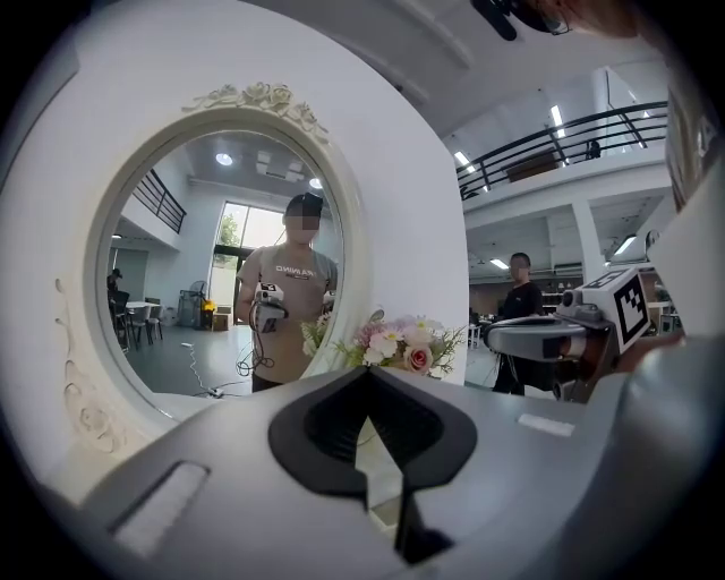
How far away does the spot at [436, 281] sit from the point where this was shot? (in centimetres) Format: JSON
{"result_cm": 52.7}

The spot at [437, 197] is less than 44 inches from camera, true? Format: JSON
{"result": true}

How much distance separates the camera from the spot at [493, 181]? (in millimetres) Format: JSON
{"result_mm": 2116}

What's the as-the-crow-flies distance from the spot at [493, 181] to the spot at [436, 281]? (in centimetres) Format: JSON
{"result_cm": 295.7}

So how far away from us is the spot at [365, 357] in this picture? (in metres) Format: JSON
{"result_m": 0.213}

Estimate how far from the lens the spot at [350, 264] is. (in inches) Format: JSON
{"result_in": 11.9}

